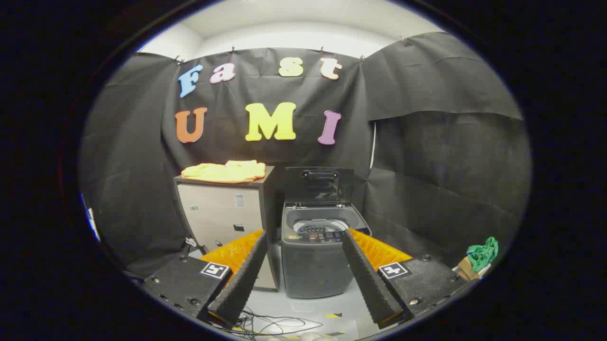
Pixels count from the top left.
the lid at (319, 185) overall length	34.4 cm
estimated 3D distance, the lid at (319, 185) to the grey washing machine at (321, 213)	17.0 cm
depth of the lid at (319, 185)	76.4 cm
